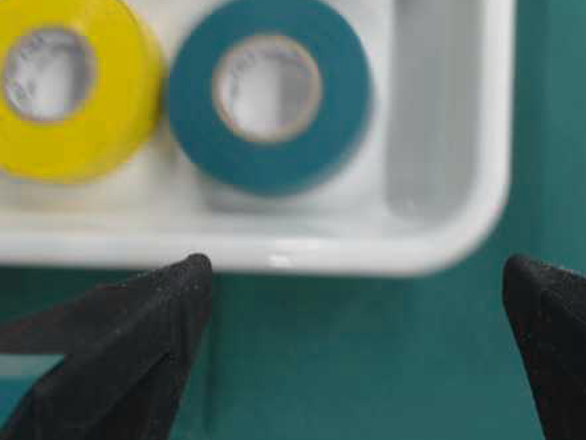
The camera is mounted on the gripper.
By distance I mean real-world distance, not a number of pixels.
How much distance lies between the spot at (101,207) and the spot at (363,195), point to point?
Taking depth into account, the spot at (101,207) and the spot at (363,195) are 9.7 centimeters apart.

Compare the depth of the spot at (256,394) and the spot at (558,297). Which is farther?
As for the spot at (256,394) and the spot at (558,297), the farther away is the spot at (256,394).

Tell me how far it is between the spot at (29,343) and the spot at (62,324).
The actual distance between the spot at (29,343) and the spot at (62,324) is close to 0.9 centimeters.

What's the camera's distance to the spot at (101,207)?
In this image, the depth of the spot at (101,207) is roughly 31.3 centimeters.

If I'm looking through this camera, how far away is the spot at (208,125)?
The range from the camera to the spot at (208,125) is 28.8 centimeters.

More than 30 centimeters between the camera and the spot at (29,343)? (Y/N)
N.

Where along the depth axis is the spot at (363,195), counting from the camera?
The depth of the spot at (363,195) is 29.5 centimeters.

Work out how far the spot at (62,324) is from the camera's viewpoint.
Seen from the camera, the spot at (62,324) lies at a depth of 12.0 centimeters.

